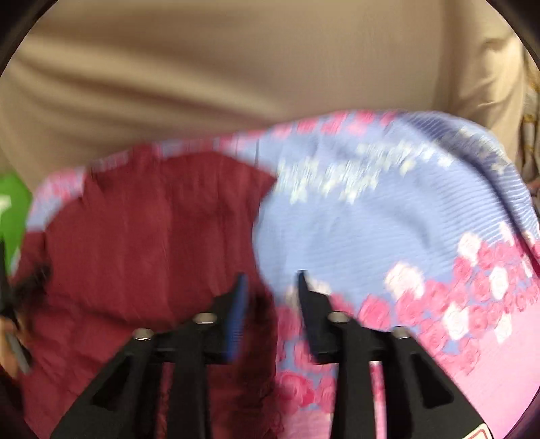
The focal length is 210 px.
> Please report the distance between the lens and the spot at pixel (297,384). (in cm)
13.6
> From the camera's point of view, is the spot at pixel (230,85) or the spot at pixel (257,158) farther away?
spot at pixel (257,158)
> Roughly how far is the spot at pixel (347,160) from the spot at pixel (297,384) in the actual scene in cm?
27.4
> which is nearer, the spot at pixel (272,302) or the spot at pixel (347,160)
spot at pixel (272,302)
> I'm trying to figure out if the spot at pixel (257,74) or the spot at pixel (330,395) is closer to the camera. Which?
spot at pixel (330,395)
